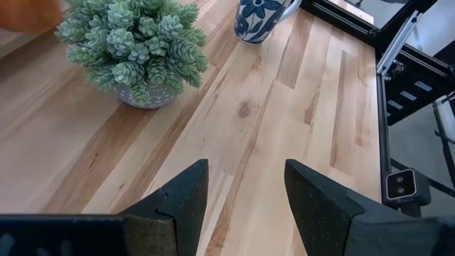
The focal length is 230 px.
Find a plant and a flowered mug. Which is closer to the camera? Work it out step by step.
Plant: at (129, 25), depth ~ 20.4 cm
Flowered mug: at (261, 13), depth ~ 38.9 cm
Depths: 20.4 < 38.9
Closer to the camera: plant
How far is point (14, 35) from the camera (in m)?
0.256
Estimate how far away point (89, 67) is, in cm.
23.2
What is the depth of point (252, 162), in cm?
31.7
